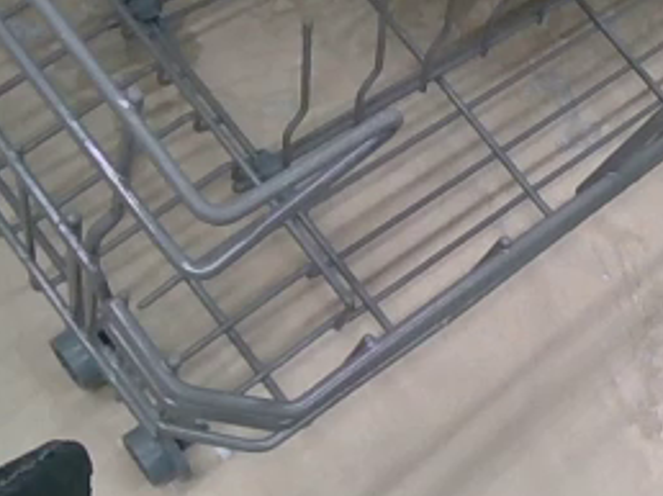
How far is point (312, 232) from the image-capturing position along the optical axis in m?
0.494

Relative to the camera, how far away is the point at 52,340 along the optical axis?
442 millimetres

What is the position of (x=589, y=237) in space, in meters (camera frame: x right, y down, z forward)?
(0.142, -0.006, 0.539)

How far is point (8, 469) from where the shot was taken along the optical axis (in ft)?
0.430

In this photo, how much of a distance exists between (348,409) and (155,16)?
218mm

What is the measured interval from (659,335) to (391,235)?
156 mm

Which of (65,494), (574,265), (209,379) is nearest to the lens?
(65,494)

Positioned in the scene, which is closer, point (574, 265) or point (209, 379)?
point (209, 379)

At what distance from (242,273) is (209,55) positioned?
0.398 ft

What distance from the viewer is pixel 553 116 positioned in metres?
0.535

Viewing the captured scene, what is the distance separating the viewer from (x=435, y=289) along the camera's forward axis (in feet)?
1.652

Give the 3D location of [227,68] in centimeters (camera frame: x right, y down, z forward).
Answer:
(-5.2, -9.2, 52.6)

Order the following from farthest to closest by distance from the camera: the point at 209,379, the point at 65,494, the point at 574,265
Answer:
the point at 574,265
the point at 209,379
the point at 65,494

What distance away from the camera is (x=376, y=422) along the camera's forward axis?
0.473 m

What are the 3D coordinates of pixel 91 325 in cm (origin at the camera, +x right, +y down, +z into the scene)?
(-8.6, 2.8, 37.0)

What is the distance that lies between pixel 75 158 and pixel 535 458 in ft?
0.874

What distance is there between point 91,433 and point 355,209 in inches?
6.54

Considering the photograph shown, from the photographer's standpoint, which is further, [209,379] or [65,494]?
[209,379]

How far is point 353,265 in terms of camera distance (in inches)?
19.58

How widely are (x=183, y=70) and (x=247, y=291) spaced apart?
0.121 m

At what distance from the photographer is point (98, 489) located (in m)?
0.437

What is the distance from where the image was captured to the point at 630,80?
58.4 centimetres
